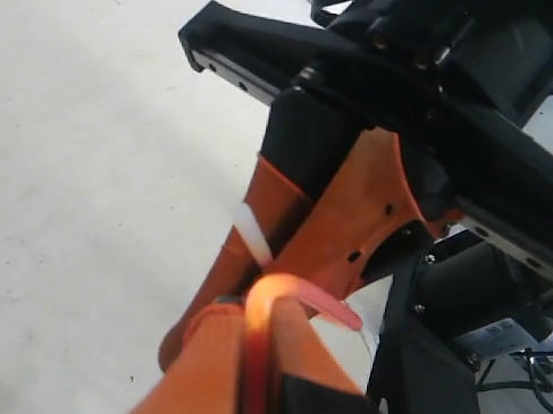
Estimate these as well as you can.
What is the distance between the camera and pixel (246,55), in millimeters?
Answer: 177
Which is closer: pixel (178,129), pixel (398,107)?
Answer: pixel (398,107)
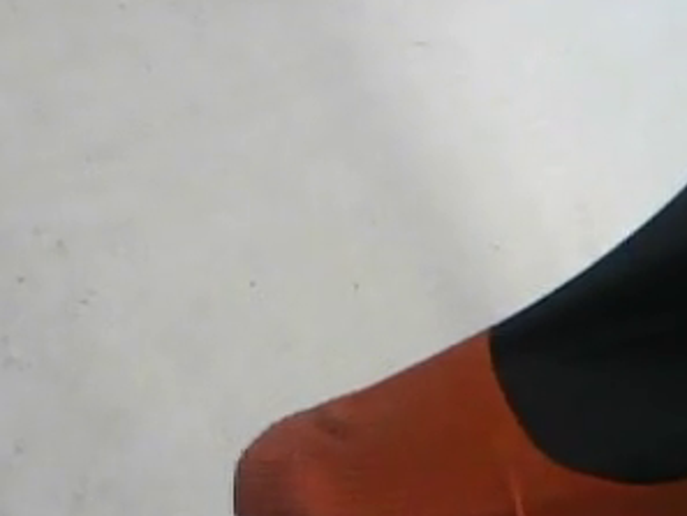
What is the distance between the camera and pixel (21,241), in millimeters?
Answer: 294
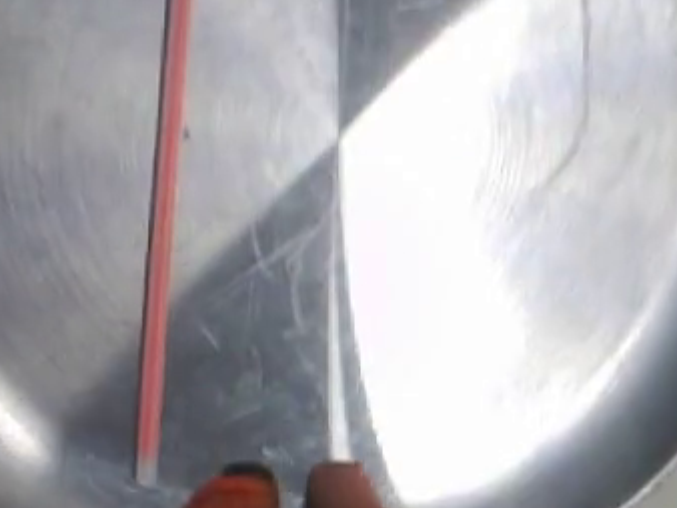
What is the distance between the camera and pixel (421,169), in millimeters?
Answer: 239
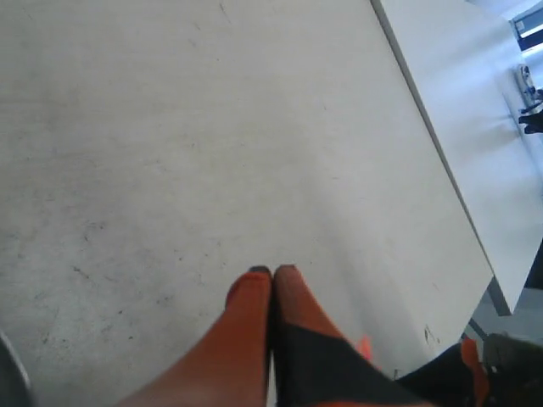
What is the distance between the camera and pixel (123,310), in millimeters?
Answer: 252
